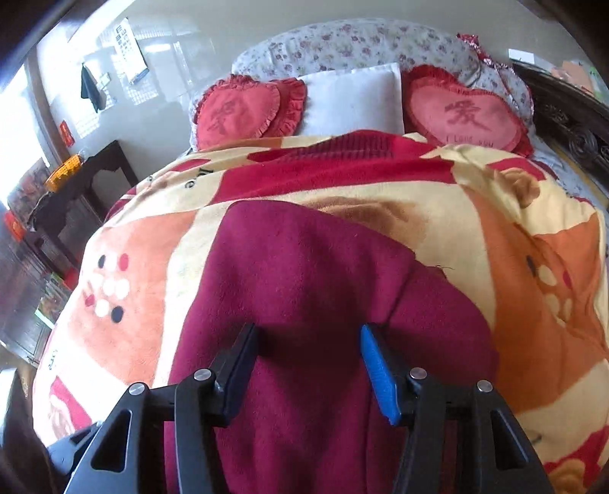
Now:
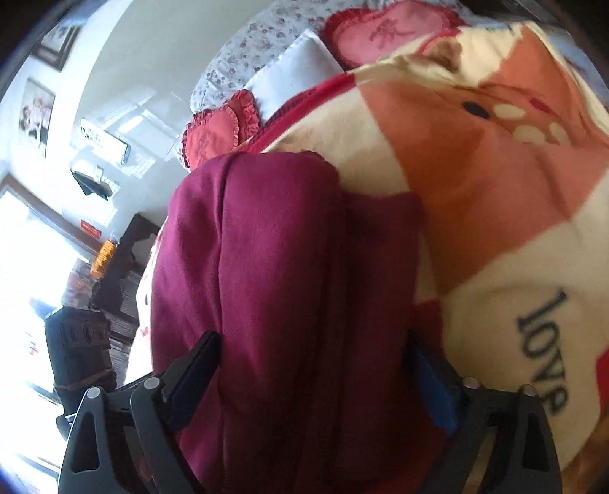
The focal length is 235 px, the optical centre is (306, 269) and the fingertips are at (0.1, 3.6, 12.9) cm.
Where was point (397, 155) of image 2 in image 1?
[497, 310]
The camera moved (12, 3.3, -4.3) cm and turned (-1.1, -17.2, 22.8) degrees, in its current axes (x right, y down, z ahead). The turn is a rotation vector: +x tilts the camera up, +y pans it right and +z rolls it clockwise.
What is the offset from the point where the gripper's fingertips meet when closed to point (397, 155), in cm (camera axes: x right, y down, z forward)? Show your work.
In image 1: (497, 310)
Lens distortion: too large to triangulate
Depth by eye: about 12.8 cm
Right of the camera: about 5.8 cm
Down from the camera: about -7.2 cm
Offset = (right, down, depth) - fingertips = (5.8, -7.2, 12.8) - (0.1, 3.6, 12.9) = (5.7, -10.8, -0.1) cm
Would the fingertips close on that exact spot? no
